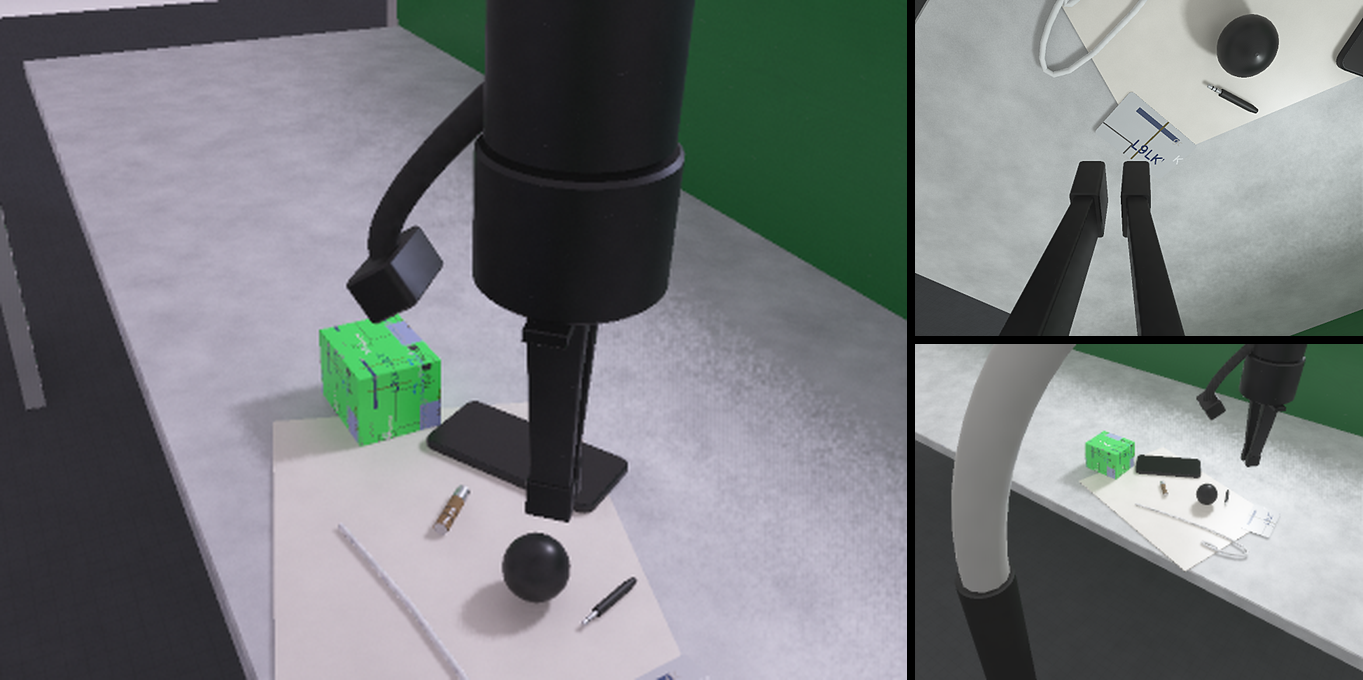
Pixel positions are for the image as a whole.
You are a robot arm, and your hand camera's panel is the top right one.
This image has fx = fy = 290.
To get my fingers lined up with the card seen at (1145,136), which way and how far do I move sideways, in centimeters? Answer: right 1.5 cm
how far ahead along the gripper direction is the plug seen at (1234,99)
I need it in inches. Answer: 5.8 in
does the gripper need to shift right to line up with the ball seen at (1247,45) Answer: yep
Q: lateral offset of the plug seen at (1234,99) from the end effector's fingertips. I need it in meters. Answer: right 0.092 m
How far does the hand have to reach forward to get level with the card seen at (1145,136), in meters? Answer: 0.152 m
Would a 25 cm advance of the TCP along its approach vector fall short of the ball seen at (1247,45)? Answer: nope
